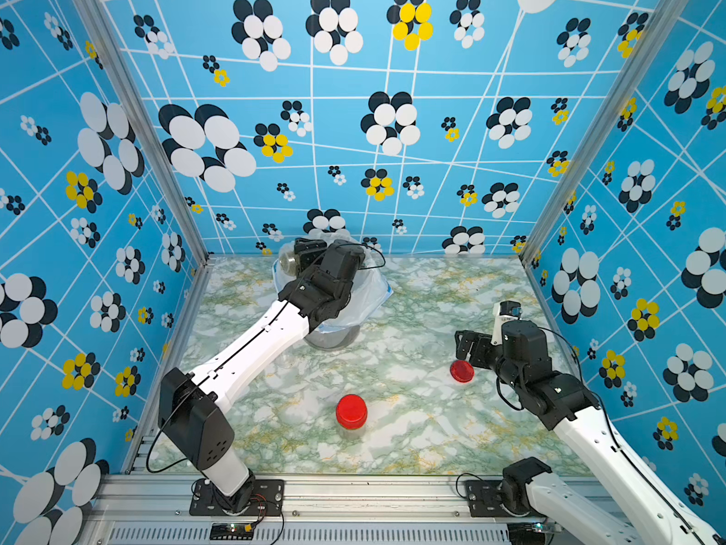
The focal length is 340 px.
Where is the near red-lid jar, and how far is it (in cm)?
(351, 411), 75.3 cm
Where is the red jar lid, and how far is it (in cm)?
(463, 372), 92.9 cm
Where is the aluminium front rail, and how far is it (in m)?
(315, 513), 0.741 m
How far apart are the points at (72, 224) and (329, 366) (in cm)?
67.5
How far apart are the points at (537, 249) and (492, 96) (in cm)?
58.1
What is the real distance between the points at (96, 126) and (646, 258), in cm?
127.6
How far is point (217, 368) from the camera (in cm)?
45.8
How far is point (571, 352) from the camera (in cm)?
103.2
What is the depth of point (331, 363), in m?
0.963
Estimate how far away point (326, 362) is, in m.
0.968
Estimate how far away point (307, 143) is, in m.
0.948
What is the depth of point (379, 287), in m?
0.856
